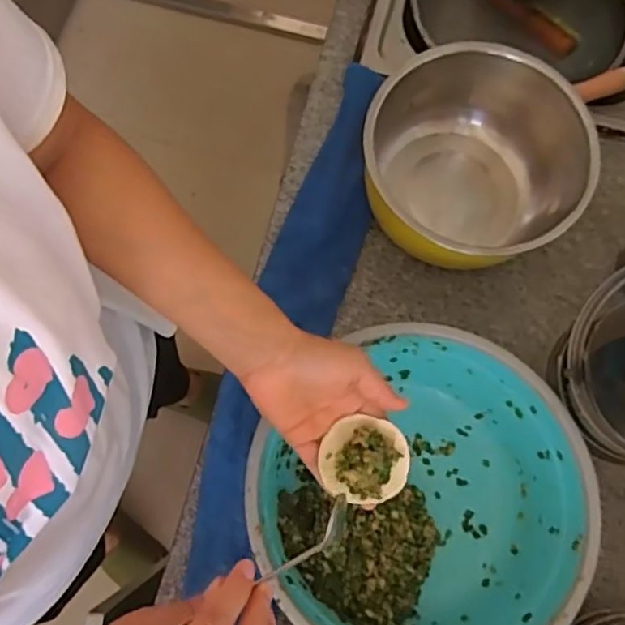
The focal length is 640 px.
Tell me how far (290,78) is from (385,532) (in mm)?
1371

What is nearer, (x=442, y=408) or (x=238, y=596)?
(x=238, y=596)

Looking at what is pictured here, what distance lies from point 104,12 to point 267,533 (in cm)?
167.4

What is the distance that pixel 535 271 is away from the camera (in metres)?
0.718

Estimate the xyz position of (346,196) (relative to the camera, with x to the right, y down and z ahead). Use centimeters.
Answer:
(3.7, -12.9, 71.1)

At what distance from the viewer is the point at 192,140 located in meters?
1.741

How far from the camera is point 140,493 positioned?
1.663 metres

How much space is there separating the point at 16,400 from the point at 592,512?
0.470 metres

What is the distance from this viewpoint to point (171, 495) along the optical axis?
166.7 cm

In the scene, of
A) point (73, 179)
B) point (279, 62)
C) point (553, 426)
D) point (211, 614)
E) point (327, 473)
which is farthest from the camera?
point (279, 62)

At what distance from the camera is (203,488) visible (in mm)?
638

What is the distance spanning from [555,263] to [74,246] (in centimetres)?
53.5

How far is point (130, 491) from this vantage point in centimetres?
166.4

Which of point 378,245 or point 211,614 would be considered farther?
point 378,245

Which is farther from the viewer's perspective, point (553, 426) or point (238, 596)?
point (553, 426)

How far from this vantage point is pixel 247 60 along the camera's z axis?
172.8 cm

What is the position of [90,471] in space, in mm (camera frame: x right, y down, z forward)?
(-157, 113, 440)

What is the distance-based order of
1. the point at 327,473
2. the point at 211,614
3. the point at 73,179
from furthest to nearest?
the point at 327,473, the point at 73,179, the point at 211,614

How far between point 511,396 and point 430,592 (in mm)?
204

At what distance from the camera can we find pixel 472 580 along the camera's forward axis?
0.626m

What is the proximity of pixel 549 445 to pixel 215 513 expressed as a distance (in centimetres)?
32.5

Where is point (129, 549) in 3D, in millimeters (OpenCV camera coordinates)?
(-385, 496, 1309)

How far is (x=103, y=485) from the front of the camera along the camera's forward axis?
1.552ft
